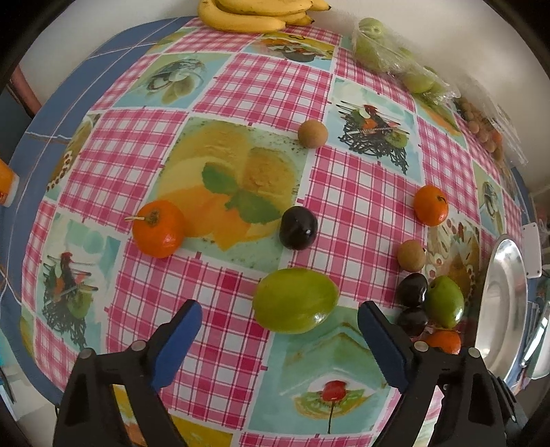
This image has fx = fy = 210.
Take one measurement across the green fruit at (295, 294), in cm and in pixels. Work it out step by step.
Real span ≈ 3.9 cm
Edges: (290, 333), (299, 268)
Apparent span = sqrt((299 - 290)^2 + (333 - 268)^2) = 66 px
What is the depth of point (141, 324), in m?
0.124
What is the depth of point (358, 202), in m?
0.166
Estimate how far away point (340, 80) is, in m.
0.198
